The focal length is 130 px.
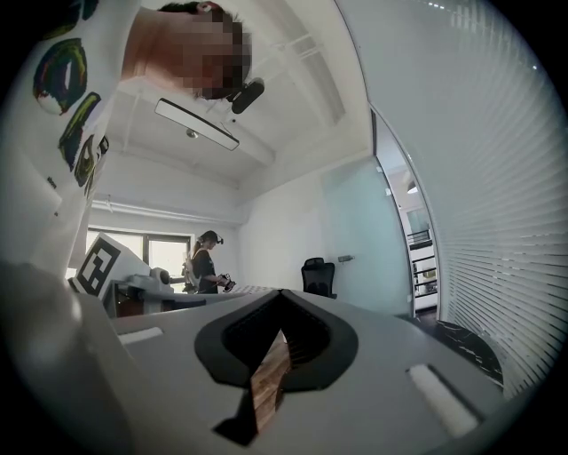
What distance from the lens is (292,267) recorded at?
7.442ft

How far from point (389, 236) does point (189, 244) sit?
3.638m

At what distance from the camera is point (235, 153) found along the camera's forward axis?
101.49 inches

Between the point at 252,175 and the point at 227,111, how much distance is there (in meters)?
1.729

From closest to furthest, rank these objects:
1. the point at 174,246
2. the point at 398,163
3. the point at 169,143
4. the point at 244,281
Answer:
1. the point at 398,163
2. the point at 169,143
3. the point at 174,246
4. the point at 244,281

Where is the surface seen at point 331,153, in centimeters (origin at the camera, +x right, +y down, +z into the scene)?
(84.2, -123.9, 207.5)

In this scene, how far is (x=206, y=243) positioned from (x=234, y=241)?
5.524ft

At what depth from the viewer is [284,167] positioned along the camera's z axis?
2.631 meters

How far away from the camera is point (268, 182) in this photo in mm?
2837

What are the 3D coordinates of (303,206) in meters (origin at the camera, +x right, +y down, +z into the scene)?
(0.349, -0.317, 2.258)

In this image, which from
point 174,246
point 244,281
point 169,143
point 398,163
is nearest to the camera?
point 398,163

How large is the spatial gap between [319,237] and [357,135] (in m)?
1.832

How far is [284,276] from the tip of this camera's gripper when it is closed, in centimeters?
240.9

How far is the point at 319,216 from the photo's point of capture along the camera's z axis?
206.2cm

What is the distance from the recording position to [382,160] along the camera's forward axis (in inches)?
60.65

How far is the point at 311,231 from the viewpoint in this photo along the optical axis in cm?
212.9

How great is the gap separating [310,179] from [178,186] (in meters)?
2.532

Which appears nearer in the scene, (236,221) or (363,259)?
(363,259)

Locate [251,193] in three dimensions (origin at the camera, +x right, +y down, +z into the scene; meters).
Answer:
(-0.747, -0.767, 3.131)

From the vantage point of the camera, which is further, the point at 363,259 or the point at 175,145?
the point at 175,145

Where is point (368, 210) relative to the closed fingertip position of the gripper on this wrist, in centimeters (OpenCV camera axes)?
(117.8, -25.6, 152.7)

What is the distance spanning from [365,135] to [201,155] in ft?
9.952

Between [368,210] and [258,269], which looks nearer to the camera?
[368,210]

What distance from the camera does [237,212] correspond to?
10.633 feet

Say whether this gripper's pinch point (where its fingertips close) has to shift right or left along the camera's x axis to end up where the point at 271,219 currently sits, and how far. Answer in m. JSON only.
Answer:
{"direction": "left", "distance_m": 0.224}

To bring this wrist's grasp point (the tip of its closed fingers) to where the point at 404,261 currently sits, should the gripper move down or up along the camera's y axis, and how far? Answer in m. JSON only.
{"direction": "down", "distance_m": 0.407}

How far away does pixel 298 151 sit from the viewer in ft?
8.102
